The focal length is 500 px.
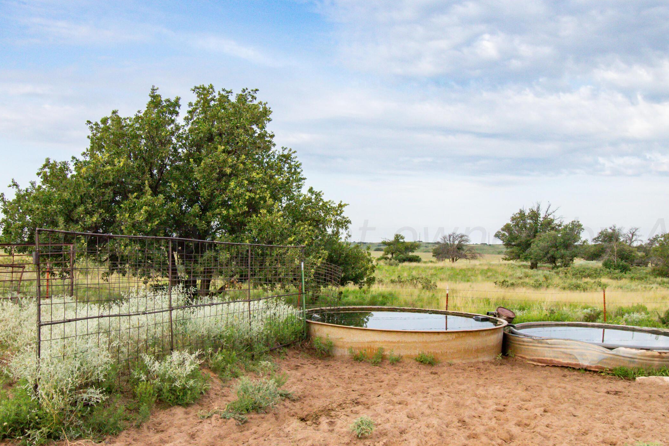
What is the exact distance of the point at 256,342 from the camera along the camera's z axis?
831 centimetres

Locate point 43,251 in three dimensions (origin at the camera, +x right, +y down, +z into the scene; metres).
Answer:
(-3.57, 0.36, 6.27)

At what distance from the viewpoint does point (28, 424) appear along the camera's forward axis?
4.83 meters

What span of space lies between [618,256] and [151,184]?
3958cm

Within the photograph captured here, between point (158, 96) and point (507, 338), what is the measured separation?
9963mm

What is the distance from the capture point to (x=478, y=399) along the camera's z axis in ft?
21.7

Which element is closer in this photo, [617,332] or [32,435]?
[32,435]

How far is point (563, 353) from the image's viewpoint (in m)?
8.72

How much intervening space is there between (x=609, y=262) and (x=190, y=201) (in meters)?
33.2

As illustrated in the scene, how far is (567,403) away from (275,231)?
23.1 feet

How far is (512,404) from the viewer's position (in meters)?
6.36

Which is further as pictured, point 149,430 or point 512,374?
point 512,374

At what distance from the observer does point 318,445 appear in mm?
4962

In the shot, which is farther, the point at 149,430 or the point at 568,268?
the point at 568,268

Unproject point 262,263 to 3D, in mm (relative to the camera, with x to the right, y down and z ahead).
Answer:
(-1652, 953, 11600)

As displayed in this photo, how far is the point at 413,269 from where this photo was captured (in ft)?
112

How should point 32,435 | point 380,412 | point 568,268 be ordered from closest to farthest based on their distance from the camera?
point 32,435, point 380,412, point 568,268

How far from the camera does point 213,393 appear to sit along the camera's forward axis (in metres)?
6.39

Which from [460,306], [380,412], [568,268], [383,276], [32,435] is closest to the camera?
[32,435]

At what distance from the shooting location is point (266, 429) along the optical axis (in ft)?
17.7

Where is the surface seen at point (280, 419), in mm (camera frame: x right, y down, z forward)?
(-630, 2285, 5792)

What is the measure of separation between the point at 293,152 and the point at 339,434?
31.6 feet

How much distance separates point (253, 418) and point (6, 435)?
2.37 metres
